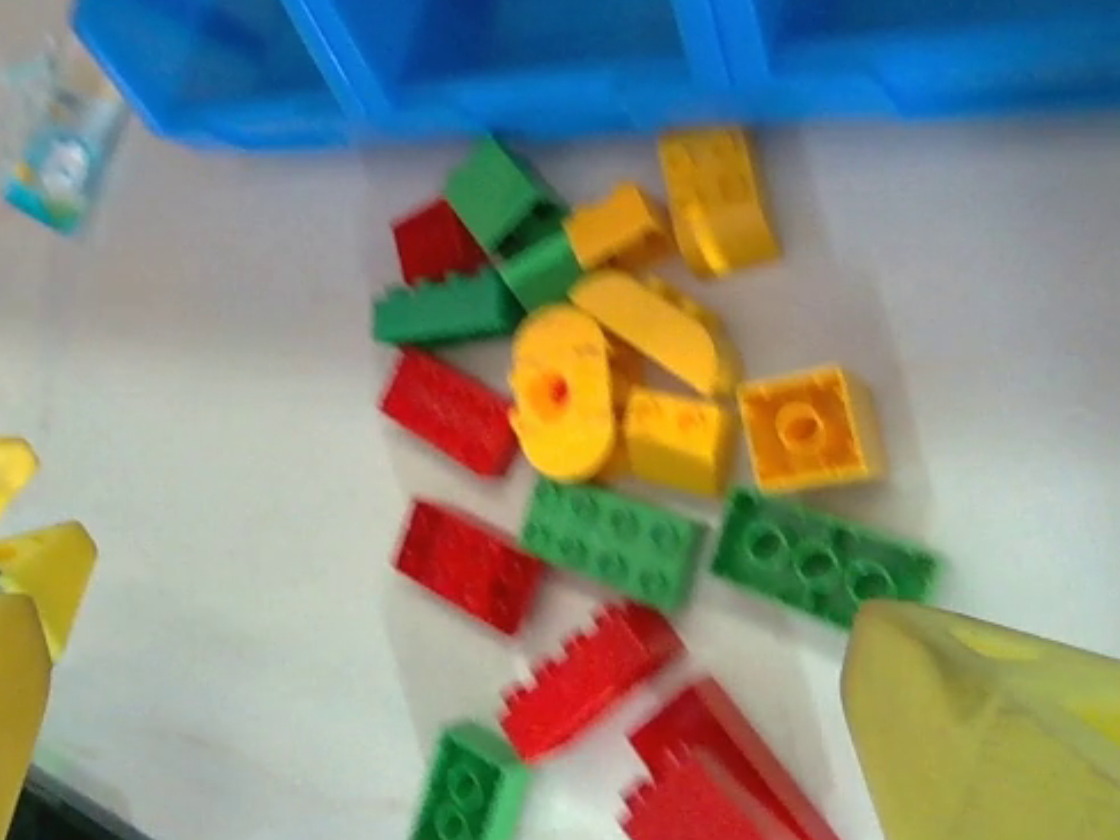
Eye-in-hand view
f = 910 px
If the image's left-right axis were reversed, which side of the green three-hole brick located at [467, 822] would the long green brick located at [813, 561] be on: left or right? left
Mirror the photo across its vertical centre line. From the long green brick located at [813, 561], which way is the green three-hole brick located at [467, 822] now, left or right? right
